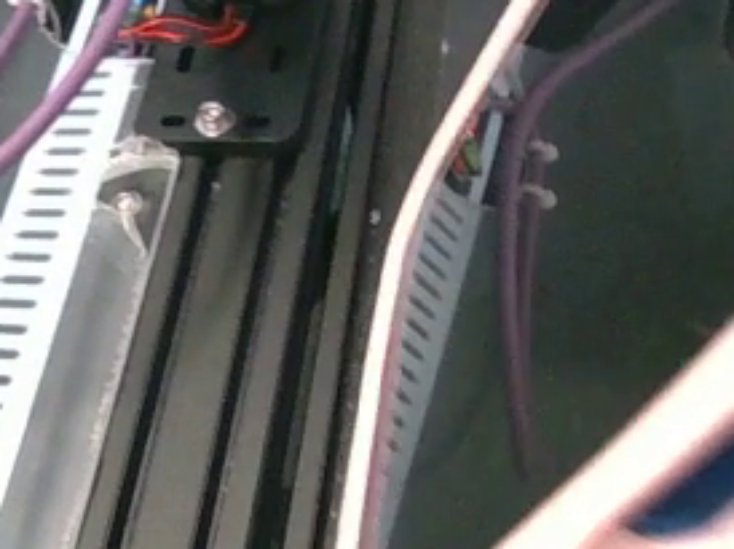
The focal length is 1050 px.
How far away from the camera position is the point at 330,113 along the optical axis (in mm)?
434

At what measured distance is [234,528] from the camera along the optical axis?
1.104 feet

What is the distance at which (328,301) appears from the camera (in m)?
0.39

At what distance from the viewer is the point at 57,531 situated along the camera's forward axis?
341mm

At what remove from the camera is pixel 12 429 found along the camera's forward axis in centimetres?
36.5

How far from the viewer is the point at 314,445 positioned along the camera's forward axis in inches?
13.94

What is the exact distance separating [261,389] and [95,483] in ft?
0.22

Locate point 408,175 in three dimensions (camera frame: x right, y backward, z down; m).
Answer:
(0.015, -0.415, -0.038)

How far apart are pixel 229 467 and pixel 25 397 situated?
83mm

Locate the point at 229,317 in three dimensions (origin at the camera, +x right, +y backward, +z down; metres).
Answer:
(-0.051, -0.384, 0.016)

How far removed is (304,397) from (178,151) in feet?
0.41

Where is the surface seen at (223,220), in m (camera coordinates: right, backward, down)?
(-0.056, -0.409, -0.021)

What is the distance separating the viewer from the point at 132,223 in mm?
410

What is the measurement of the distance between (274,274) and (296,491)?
0.283 feet

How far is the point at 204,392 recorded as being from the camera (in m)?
0.37

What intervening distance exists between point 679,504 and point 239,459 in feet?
0.98

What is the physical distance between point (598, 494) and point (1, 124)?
435 millimetres

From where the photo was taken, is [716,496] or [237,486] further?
[237,486]

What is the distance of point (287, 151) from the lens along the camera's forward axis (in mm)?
421
